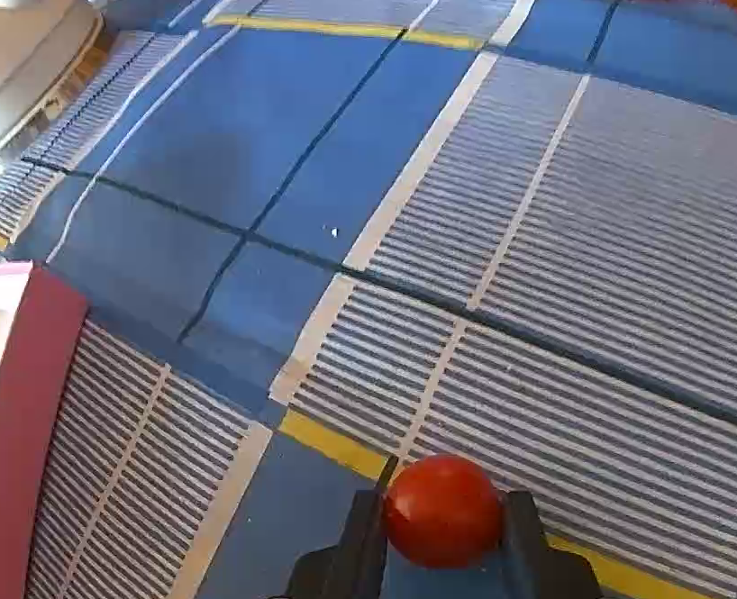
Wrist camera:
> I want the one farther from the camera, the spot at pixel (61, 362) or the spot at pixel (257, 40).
the spot at pixel (257, 40)
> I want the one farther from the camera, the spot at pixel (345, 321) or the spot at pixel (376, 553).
the spot at pixel (345, 321)
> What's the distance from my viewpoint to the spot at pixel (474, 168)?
roughly 172 mm
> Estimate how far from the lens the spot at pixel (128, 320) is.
roughly 180 mm
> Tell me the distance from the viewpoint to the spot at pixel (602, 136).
roughly 164 mm
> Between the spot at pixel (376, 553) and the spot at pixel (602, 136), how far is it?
roughly 143 mm
